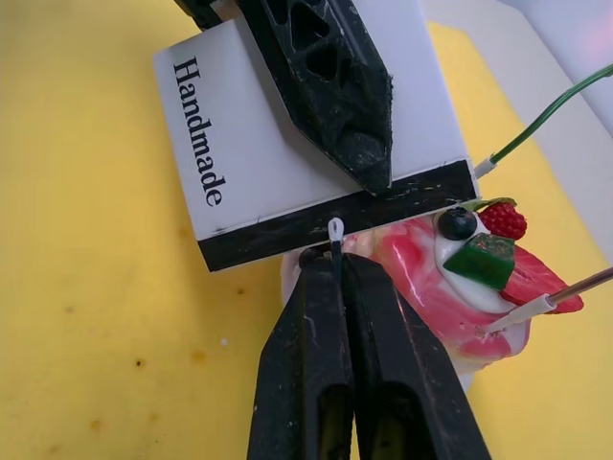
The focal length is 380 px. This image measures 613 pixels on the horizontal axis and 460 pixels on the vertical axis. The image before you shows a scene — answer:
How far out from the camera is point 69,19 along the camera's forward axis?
0.688 feet

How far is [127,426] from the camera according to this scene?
0.436 ft

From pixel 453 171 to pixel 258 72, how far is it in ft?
0.212

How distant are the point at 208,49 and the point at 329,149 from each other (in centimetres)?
5.3

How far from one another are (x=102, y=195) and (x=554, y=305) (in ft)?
0.611

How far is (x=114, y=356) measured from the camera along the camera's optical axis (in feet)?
0.462

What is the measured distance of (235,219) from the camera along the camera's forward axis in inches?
4.47

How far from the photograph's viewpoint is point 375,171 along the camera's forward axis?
101mm

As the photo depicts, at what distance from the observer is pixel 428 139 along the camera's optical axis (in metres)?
0.105

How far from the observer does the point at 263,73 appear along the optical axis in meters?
0.113

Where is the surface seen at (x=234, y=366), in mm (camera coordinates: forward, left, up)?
(159, 31, -57)

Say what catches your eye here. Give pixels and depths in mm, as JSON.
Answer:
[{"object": "match", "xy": [335, 252], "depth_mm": 97}, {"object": "matchbox", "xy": [286, 133], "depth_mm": 111}]

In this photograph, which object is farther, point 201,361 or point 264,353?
point 201,361

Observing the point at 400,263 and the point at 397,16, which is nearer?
the point at 397,16

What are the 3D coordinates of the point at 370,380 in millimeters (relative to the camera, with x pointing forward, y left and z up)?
(61, -10, -24)

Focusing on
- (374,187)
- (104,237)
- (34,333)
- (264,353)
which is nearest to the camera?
(264,353)

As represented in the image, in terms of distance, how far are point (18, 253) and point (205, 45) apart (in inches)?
4.20

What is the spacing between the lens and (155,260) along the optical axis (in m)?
0.165
